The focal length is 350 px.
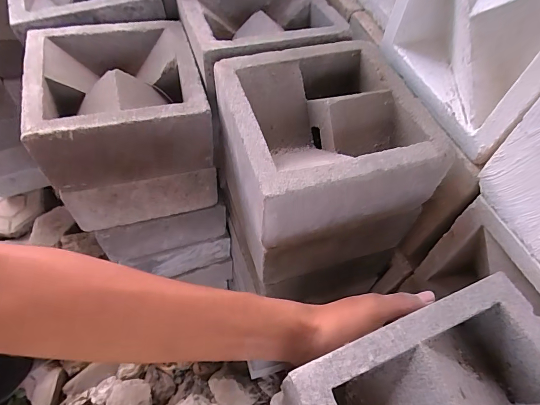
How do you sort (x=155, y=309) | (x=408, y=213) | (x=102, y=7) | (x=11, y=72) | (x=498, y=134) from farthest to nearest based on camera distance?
(x=11, y=72)
(x=102, y=7)
(x=408, y=213)
(x=498, y=134)
(x=155, y=309)

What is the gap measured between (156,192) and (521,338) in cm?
43.6

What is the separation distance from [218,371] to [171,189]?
26.22 inches

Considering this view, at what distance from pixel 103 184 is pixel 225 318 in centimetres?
27.4

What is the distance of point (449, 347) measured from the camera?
0.291 m

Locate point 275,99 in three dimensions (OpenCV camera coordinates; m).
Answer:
(0.007, -0.119, 0.410)

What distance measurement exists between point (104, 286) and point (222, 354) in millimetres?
108

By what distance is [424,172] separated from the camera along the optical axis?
0.346m

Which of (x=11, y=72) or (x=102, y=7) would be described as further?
(x=11, y=72)

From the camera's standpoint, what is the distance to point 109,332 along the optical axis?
0.261m

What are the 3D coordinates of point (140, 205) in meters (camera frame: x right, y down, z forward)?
(-0.186, 0.005, 0.509)

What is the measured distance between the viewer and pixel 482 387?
28.3 cm

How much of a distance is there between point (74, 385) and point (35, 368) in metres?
0.108

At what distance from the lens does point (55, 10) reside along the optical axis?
470 millimetres

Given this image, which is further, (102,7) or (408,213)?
(102,7)

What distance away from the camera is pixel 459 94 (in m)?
0.390

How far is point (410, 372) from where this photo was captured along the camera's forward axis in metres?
0.264

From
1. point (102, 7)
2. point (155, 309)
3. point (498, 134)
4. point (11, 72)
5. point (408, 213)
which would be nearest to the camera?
point (155, 309)

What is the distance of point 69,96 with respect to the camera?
450 millimetres

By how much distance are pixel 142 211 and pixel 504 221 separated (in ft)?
1.480

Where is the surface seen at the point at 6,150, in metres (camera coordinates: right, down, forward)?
(-0.747, -0.148, 1.002)

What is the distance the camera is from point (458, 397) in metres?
0.249

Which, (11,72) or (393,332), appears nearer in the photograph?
(393,332)
